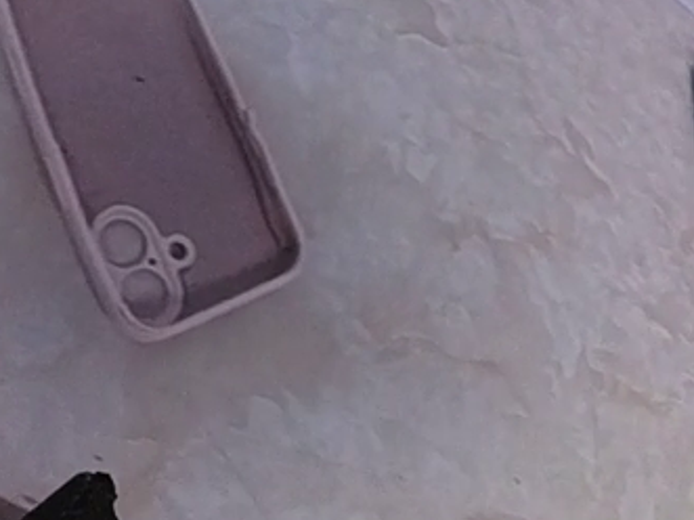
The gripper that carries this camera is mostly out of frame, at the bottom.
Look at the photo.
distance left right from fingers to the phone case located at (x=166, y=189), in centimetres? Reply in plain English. Lining my fingers up with the phone case located at (x=166, y=189) takes a sideways move of 8.8 centimetres left.
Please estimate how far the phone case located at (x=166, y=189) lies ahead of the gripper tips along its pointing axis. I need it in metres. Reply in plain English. The approach-axis offset between the TCP and the phone case located at (x=166, y=189) is 0.150 metres.
